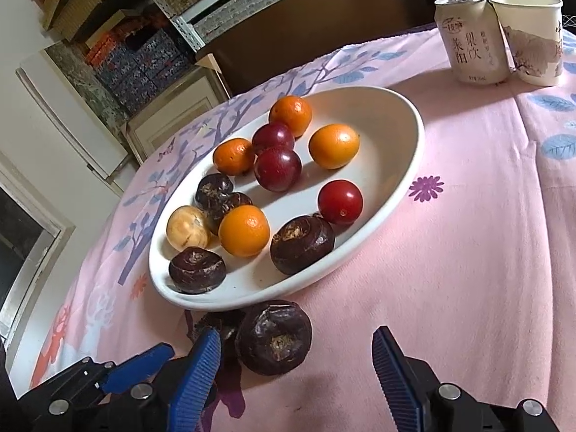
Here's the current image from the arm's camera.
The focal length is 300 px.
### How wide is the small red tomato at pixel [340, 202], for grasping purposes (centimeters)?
2.8 centimeters

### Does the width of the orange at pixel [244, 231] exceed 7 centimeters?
no

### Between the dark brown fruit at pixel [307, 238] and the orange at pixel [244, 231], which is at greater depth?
the orange

